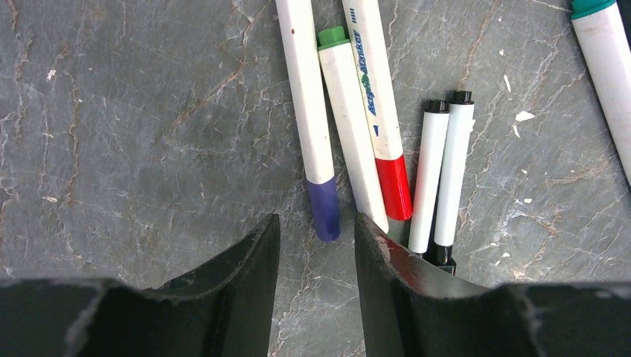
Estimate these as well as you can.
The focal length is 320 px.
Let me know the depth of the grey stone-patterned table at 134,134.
5.6 in

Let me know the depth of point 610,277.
6.8 in

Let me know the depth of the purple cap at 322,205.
5.8 in

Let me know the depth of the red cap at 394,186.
5.6 in

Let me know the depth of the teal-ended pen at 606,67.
5.0 in

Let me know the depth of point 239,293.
2.8 in

